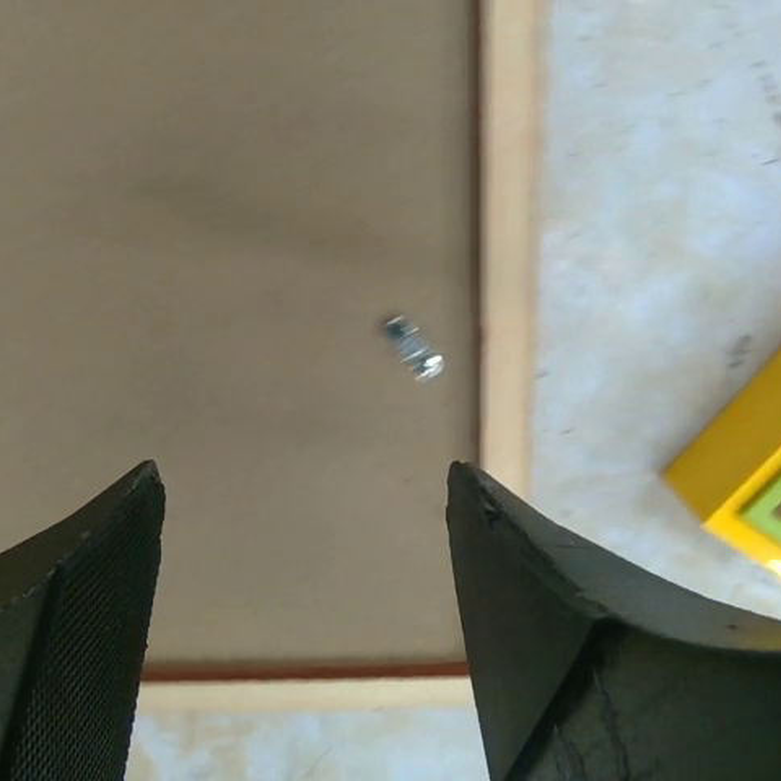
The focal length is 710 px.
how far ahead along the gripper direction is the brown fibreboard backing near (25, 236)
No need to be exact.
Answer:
around 9 cm
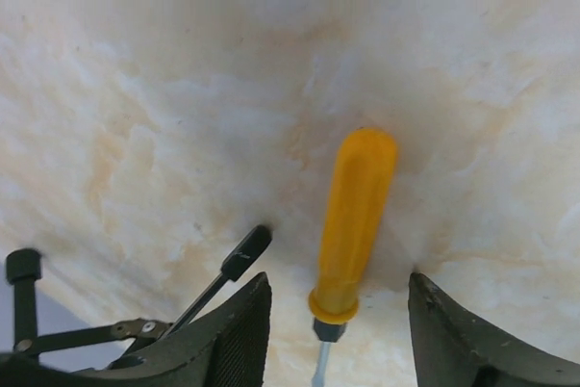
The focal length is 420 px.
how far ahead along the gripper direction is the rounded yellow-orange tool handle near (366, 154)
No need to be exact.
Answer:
around 1 cm
